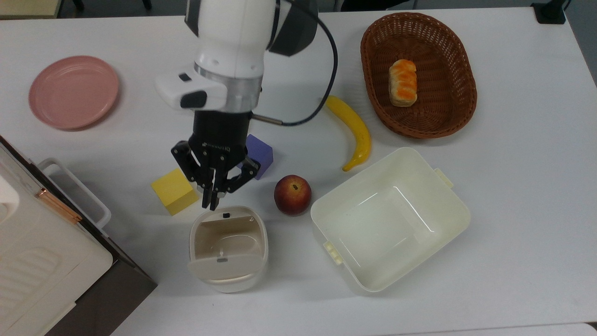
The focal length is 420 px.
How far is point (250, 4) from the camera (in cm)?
45.5
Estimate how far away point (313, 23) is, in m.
0.576
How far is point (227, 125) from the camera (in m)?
0.536
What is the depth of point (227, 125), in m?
0.536
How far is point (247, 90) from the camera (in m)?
0.513
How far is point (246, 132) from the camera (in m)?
0.569
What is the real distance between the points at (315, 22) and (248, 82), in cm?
14.7
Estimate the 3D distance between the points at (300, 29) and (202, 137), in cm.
19.8
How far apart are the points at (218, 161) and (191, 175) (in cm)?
5.7
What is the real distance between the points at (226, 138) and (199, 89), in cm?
8.3
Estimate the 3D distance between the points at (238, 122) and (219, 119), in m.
0.025
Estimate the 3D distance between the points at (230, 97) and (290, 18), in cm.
14.3
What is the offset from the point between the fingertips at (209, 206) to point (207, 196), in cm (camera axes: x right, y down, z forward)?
0.0, -1.6, -1.4
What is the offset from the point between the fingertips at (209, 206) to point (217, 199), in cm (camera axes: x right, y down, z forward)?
1.6, -1.3, -1.8
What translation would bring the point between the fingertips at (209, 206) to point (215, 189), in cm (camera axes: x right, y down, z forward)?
1.6, -2.8, -3.3
